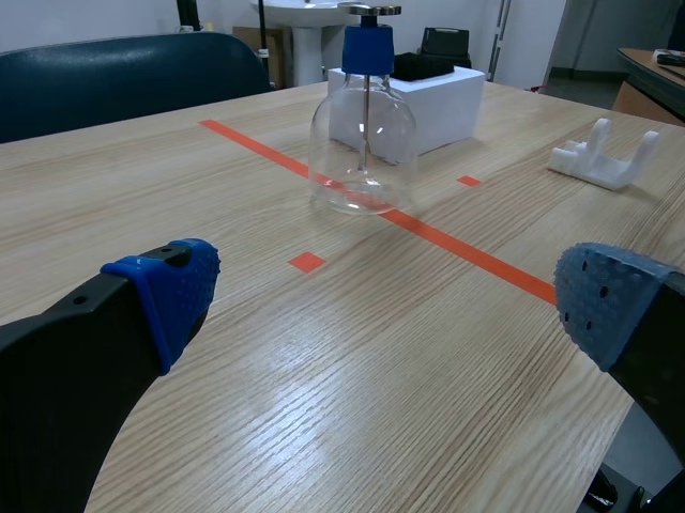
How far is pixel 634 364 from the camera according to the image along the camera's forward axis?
0.085m

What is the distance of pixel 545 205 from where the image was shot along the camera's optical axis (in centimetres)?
39.8

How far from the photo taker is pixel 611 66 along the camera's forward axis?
12.780 ft

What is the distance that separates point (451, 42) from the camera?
2486 mm

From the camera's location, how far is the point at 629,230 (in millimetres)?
367

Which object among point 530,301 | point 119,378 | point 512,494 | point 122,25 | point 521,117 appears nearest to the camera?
point 119,378

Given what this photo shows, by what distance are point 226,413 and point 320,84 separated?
25.50 inches

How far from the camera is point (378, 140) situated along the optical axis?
0.324 m

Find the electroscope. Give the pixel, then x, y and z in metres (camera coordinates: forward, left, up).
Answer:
(363, 118), at (0.319, -0.013, 0.111)

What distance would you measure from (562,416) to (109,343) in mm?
213

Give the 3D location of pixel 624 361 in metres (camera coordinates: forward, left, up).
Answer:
(0.088, -0.059, -0.021)

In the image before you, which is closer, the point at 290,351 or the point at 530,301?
the point at 290,351

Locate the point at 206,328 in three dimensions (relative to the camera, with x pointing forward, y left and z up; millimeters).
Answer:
(249, 83, -38)

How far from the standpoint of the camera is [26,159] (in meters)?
0.426

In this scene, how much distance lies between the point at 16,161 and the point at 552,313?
1.678 ft

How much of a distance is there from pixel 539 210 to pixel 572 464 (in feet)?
0.840

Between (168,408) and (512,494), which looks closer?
(512,494)

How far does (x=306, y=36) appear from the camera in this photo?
2387 millimetres
